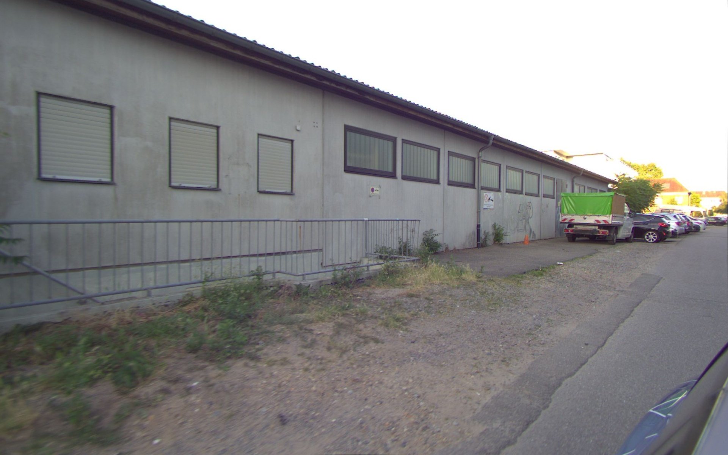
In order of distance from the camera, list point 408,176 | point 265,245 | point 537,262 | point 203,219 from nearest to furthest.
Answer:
point 203,219, point 265,245, point 537,262, point 408,176

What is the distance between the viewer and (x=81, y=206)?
489 cm

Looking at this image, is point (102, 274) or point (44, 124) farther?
point (102, 274)

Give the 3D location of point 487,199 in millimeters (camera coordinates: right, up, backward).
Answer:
(4591, 819, -13484)

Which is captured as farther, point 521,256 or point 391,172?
point 521,256

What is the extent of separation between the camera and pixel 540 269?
8.35 m

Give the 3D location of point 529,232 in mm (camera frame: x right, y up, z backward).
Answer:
(7121, -380, -15684)

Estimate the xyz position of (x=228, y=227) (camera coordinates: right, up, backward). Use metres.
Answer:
(-2.23, -0.07, -6.38)

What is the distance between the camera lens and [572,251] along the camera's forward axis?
39.9 ft

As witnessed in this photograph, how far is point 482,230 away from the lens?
13.3 metres

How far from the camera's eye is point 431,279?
6.53m

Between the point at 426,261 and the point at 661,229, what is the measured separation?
17.7m

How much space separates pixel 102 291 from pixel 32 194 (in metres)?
1.41

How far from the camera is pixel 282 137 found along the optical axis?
23.5ft

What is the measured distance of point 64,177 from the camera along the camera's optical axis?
186 inches

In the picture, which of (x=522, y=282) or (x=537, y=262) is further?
(x=537, y=262)

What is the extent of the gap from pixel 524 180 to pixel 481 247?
214 inches

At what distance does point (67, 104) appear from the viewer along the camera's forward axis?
189 inches

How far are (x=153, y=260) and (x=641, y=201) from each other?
116ft

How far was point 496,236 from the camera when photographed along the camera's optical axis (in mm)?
14112

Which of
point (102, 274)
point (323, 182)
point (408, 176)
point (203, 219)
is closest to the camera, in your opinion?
point (102, 274)

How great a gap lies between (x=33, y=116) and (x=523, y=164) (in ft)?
51.6

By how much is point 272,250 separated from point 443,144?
648 cm
